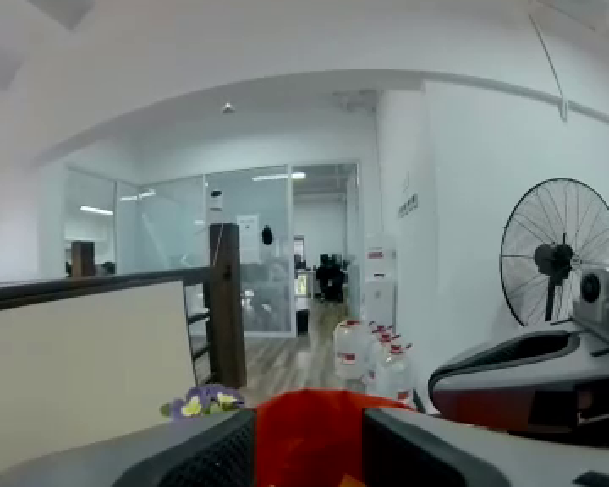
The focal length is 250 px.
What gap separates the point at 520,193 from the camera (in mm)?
1227

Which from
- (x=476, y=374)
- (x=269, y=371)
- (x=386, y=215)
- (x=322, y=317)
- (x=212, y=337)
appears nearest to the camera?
(x=476, y=374)

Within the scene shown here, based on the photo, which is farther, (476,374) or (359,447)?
(359,447)

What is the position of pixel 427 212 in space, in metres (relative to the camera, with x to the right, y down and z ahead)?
(0.751, -0.208, 1.492)

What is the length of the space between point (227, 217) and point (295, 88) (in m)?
2.29

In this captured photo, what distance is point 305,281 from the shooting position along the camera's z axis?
4.39 metres

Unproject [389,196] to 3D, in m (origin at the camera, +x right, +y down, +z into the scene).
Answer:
(0.888, -0.502, 2.612)

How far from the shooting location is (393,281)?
7.676 ft

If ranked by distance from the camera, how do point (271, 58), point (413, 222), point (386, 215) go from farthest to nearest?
point (386, 215) > point (413, 222) > point (271, 58)

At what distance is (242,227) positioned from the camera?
3486 mm

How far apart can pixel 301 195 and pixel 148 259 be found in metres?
2.70

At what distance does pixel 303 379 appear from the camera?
2.05 metres

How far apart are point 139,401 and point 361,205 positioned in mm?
3040

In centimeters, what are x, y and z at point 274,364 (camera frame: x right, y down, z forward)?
(-31.4, 123.9, 242.2)

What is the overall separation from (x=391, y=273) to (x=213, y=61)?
2.23 meters

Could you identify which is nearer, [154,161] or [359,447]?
[359,447]

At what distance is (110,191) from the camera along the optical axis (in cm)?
327.5

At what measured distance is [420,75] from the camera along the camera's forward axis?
4.391 feet

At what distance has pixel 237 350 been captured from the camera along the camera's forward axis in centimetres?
146.4

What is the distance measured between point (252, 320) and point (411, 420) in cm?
357.8

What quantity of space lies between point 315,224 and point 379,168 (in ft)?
5.10

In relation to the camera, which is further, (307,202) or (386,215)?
(307,202)

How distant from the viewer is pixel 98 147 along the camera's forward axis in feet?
9.63
